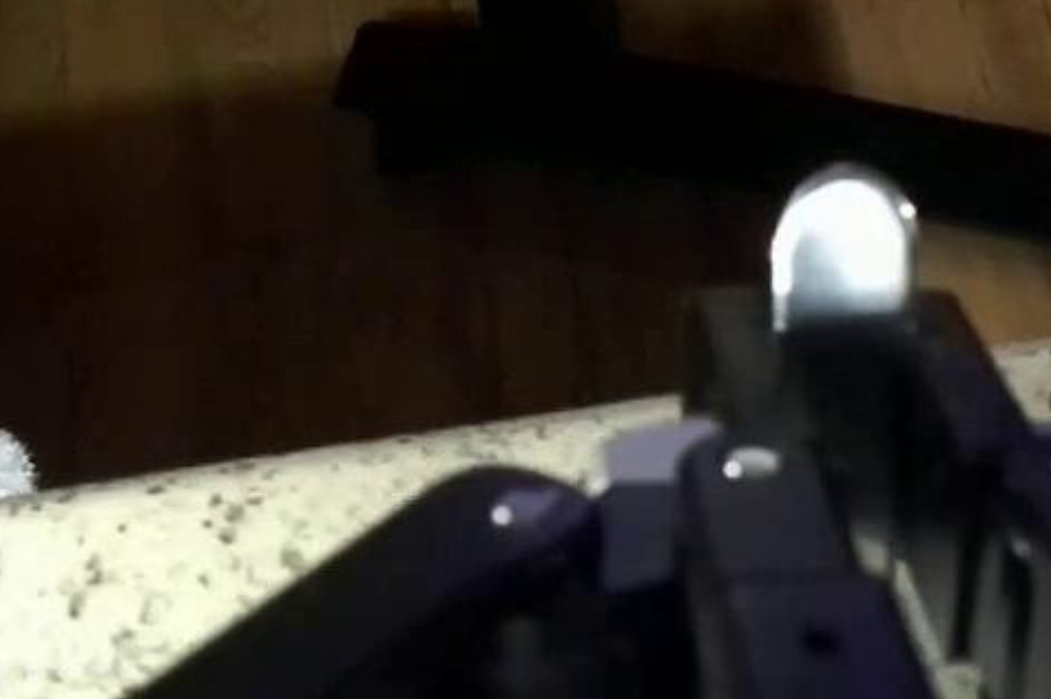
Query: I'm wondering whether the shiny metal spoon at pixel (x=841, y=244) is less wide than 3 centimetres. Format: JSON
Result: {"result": true}
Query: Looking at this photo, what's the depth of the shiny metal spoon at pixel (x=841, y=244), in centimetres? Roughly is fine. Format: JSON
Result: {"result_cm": 16}
